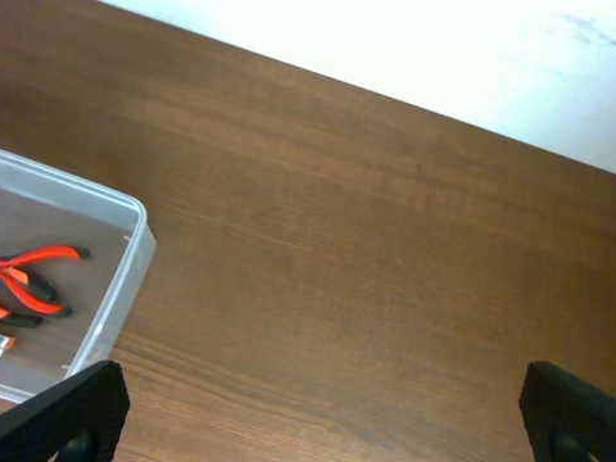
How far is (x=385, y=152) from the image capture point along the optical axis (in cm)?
54.5

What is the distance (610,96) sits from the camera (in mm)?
463

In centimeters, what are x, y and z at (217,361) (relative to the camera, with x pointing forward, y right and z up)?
(44.3, -9.5, -13.8)

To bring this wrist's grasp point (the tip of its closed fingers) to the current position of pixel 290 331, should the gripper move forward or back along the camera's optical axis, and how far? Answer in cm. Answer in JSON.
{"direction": "forward", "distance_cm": 36.7}

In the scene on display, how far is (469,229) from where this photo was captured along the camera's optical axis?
0.53 meters

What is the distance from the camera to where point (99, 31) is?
1.791 feet

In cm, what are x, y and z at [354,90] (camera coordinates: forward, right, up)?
(56.8, 6.5, 19.2)

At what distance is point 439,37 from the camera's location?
0.46 m

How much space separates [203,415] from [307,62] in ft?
1.47

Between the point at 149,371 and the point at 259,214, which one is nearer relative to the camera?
the point at 149,371

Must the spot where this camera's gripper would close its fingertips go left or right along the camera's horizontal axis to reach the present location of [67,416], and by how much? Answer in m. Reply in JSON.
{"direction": "left", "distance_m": 0.045}

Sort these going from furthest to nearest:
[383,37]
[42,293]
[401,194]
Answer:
[401,194] → [383,37] → [42,293]

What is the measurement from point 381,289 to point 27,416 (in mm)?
443

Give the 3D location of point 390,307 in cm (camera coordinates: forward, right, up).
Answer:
(48.3, 9.7, -8.9)

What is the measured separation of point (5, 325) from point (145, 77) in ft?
1.07

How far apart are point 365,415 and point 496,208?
30.9 cm

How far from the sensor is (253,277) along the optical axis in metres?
0.47

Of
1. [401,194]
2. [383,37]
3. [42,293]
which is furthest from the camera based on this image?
[401,194]

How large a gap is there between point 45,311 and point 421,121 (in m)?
0.50

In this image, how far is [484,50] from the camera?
1.506 feet

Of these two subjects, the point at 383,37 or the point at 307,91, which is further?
the point at 307,91

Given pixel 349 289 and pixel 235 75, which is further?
pixel 235 75

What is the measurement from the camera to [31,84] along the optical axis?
0.51 meters

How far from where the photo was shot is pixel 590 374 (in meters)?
0.49

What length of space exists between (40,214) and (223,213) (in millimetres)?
199

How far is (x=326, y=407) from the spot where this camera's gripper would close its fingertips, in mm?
380

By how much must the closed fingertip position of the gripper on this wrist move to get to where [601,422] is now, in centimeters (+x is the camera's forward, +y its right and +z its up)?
(-2.7, 4.6, 0.3)
